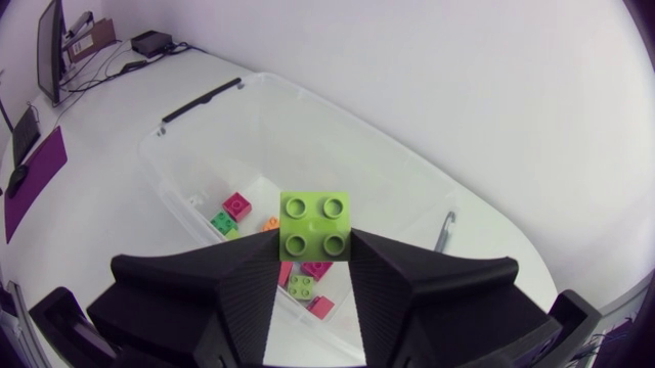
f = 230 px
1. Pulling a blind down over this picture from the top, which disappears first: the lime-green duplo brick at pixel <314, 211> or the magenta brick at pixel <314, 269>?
the lime-green duplo brick
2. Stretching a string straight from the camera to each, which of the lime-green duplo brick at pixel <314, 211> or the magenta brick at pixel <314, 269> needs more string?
the magenta brick
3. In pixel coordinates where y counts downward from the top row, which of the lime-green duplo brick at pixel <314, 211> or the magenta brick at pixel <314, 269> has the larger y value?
the magenta brick
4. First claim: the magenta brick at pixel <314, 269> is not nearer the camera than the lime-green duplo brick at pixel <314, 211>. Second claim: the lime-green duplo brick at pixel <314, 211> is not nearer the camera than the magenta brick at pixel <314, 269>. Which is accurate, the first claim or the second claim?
the first claim
